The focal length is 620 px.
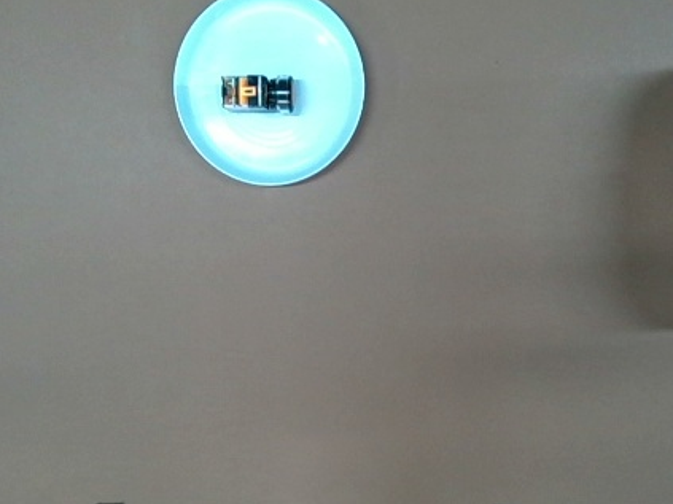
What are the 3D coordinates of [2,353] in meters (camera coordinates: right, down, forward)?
(-0.366, 0.112, 0.672)

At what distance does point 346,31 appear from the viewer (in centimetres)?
60.1

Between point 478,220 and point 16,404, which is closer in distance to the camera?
point 478,220

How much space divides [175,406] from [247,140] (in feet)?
0.967

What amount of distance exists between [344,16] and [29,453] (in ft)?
1.906

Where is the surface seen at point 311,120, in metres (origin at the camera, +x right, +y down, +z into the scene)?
(-0.025, -0.128, 0.621)

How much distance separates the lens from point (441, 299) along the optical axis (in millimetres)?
636

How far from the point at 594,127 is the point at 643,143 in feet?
0.168

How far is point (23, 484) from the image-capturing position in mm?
687

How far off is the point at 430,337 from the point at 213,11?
38.5 cm

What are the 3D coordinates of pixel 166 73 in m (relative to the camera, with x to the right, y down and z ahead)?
(-0.169, -0.176, 0.632)

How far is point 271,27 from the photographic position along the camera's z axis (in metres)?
0.614

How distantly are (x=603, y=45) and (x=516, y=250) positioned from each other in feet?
0.692

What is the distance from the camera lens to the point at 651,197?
612 mm

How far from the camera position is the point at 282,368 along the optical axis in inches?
25.74

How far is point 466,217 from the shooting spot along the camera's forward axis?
0.626m

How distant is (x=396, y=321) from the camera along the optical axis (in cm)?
64.1

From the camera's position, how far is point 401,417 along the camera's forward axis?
2.136 feet

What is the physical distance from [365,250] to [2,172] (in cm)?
38.5

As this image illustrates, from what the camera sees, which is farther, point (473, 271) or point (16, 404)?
point (16, 404)
